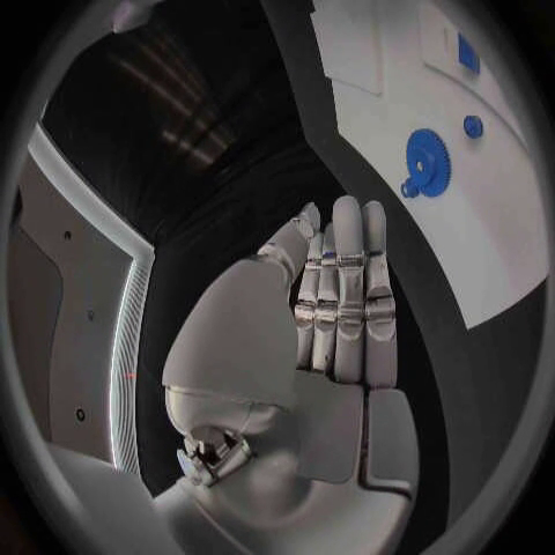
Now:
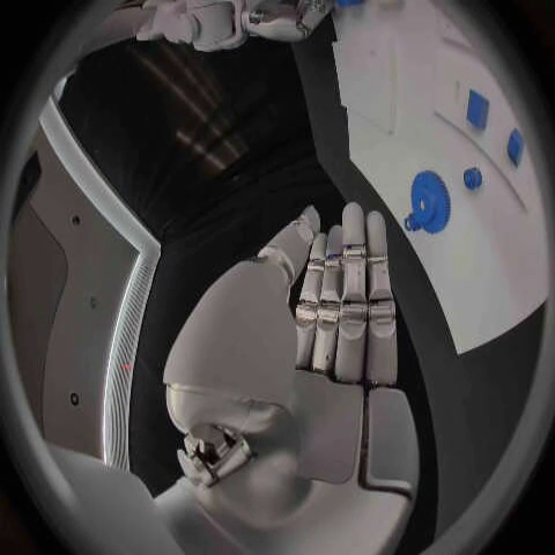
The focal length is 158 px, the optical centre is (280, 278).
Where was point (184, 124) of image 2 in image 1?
[168, 122]
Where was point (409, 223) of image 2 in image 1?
[407, 189]
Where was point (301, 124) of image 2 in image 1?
[288, 109]
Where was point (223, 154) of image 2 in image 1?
[210, 147]
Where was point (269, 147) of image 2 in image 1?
[257, 135]
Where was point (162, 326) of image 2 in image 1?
[161, 329]
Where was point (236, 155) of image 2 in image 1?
[223, 147]
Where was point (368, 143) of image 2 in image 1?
[356, 112]
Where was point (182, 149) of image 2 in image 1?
[168, 148]
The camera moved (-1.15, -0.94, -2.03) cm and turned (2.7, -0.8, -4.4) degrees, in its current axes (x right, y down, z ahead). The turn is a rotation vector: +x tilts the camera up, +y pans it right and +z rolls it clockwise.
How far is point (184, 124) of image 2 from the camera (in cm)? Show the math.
Same point in image 1: (168, 122)
Lens distortion: too large to triangulate
Depth ≈ 72.8 cm
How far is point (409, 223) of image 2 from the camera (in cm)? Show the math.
Same point in image 1: (407, 189)
Lens distortion: too large to triangulate
Depth ≈ 17.0 cm
